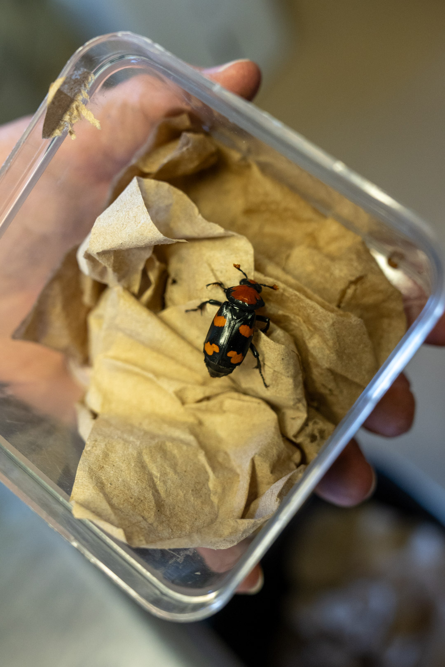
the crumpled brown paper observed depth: 18 cm
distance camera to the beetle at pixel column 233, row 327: 17 cm
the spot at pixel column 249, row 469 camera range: 17 cm
